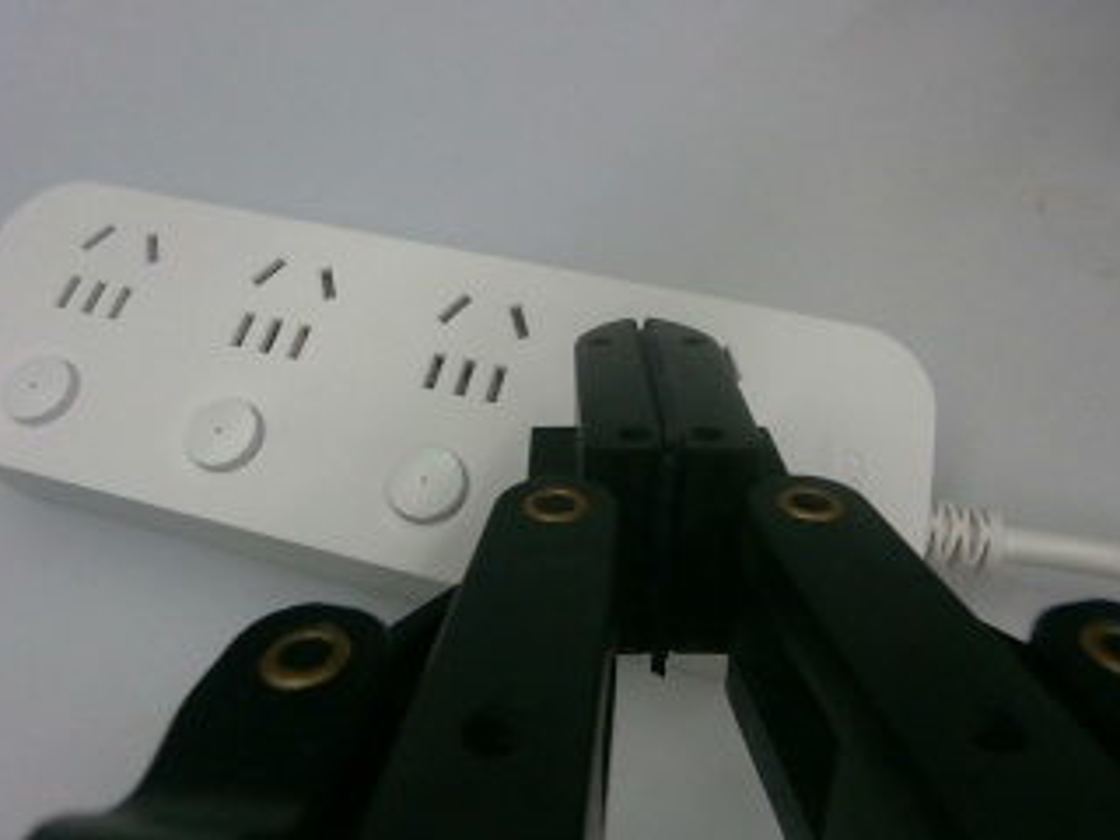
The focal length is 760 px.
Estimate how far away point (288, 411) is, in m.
0.148
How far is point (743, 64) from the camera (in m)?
0.216
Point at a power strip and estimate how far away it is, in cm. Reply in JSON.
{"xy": [271, 383], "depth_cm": 15.1}
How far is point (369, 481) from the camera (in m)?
0.141
